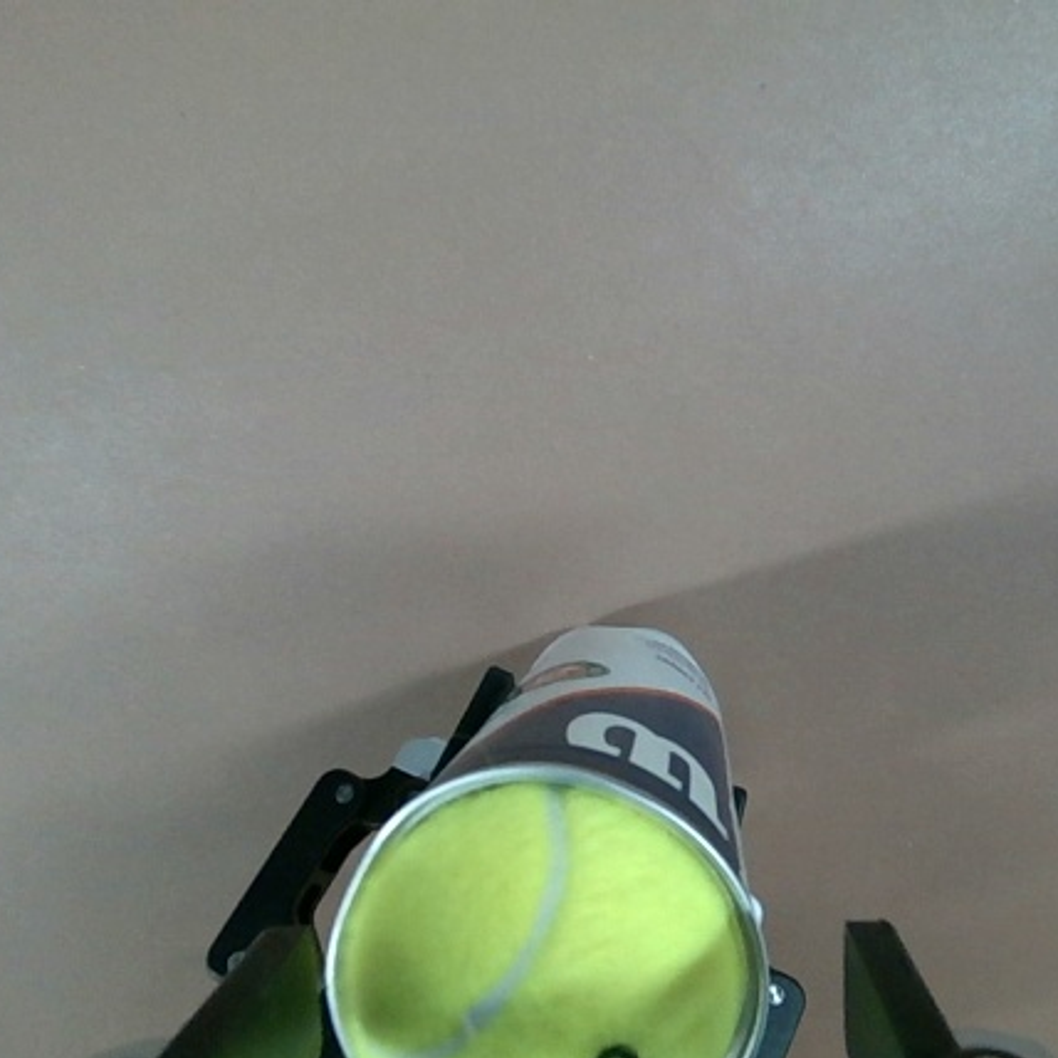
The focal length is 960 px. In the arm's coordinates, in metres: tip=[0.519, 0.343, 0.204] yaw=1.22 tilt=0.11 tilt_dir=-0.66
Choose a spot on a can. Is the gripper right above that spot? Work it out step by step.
Can: pixel (589, 863)
Spot straight below the gripper: (580, 945)
Error right in the image ≈ 0.003 m
Error up in the image ≈ 0.021 m
Image right, in the arm's axes = (cos(yaw), sin(yaw)) = (cos(1.22), sin(1.22)) = (0.344, 0.939)
Image up, in the arm's axes = (-sin(yaw), cos(yaw)) = (-0.939, 0.344)
Move = error right × image right + error up × image up = 0.003 × (0.344, 0.939) + 0.021 × (-0.939, 0.344) = (-0.019, 0.010) m
Goal = tip + move = (0.519, 0.343) + (-0.019, 0.010) = (0.500, 0.353) m
Distance to move = √((-0.019)² + 0.010²) = 0.021 m
Lined up (within 0.02 m)? 0.021 ≥ 0.02, so no
